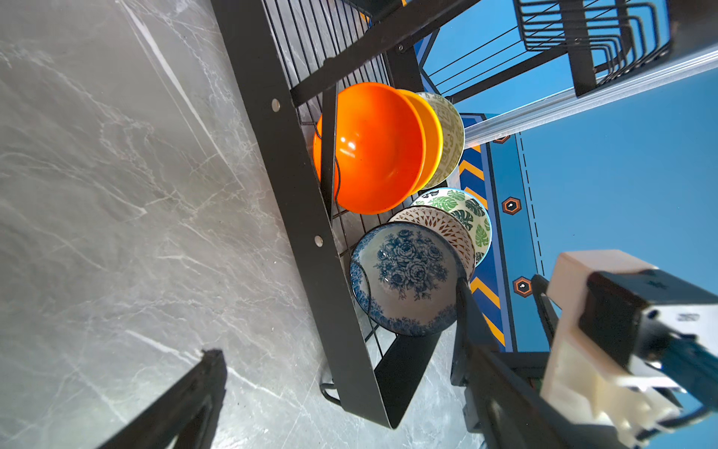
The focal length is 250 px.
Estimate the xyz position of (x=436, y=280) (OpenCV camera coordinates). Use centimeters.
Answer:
(9.3, 6.1, 27.5)

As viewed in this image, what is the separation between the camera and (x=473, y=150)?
768 mm

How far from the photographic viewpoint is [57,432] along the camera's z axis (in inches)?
4.75

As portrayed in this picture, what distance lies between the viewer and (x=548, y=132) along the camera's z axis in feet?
2.133

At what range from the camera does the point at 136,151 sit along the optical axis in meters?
0.159

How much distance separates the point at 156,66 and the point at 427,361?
0.330 meters

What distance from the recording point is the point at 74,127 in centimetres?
13.9

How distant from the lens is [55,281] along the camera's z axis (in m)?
0.127

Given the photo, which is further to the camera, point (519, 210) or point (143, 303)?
point (519, 210)

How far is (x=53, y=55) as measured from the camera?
0.449 feet

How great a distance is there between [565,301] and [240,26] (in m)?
0.252

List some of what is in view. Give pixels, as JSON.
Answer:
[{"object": "black wire rack", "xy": [299, 195]}]

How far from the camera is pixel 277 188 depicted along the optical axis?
200mm

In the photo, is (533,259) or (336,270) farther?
(533,259)

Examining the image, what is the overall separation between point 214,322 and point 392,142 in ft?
0.687

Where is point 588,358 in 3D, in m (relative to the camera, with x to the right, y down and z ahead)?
(0.107, 0.058, 0.113)

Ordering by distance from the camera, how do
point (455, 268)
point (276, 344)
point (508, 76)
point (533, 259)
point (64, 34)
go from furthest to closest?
1. point (533, 259)
2. point (508, 76)
3. point (455, 268)
4. point (276, 344)
5. point (64, 34)

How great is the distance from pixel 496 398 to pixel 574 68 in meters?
0.349
